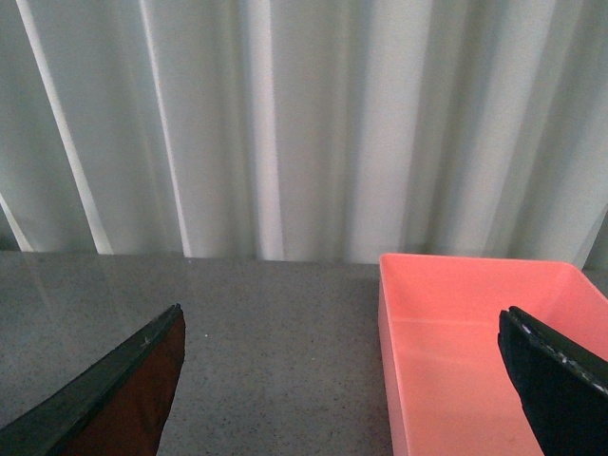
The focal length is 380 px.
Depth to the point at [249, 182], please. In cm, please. 64.3cm
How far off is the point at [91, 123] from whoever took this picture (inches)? 22.5in
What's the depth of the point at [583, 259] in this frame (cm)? 63.8cm
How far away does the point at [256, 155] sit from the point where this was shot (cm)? 59.6cm
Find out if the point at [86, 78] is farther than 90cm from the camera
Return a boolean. false
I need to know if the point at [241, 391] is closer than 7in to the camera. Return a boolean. false
